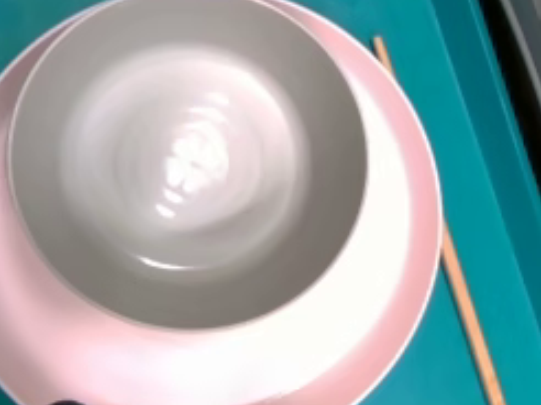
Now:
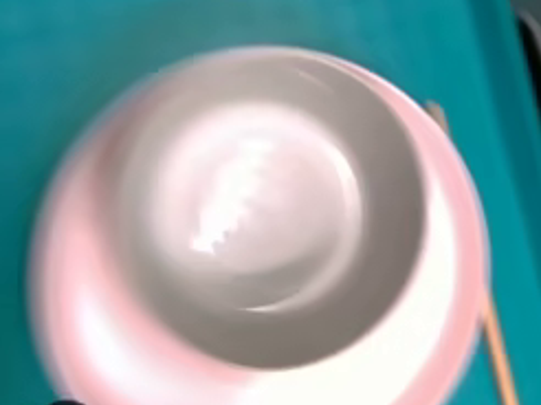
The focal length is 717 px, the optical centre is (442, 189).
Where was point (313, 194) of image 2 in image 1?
[247, 142]
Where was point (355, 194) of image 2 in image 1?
[291, 138]
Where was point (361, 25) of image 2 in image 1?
out of view
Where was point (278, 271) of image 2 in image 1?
[214, 227]
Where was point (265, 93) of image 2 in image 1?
[182, 35]
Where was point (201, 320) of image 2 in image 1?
[129, 284]
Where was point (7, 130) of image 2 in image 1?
out of view
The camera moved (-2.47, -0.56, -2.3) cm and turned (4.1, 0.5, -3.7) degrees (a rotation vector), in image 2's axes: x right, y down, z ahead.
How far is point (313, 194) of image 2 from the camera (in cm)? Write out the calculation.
Same point in image 1: (247, 142)
Lens distortion: small
With the camera's turn undone = (247, 142) rotated by (-4.1, -0.5, 3.7) degrees = (243, 181)
Disparity in x = 243 - 313 = -70 px
Pixels from centre = 243 - 442 = -199 px
Depth = (focal length * move right - pixels from centre * move ahead) / disparity = (717 * (-2.47) - (-199) * (-2.3)) / (-70) = (-1770.99 - 457.7) / (-70) = -2228.69 / (-70) = 31.8 cm
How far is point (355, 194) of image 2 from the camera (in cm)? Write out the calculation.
Same point in image 1: (291, 138)
Lens distortion: small
With the camera's turn undone = (291, 138) rotated by (-4.1, -0.5, 3.7) degrees = (287, 179)
Disparity in x = 287 - 355 = -68 px
Pixels from centre = 287 - 442 = -155 px
Depth = (focal length * move right - pixels from centre * move ahead) / disparity = (717 * (-2.47) - (-155) * (-2.3)) / (-68) = (-1770.99 - 356.5) / (-68) = -2127.49 / (-68) = 31.3 cm
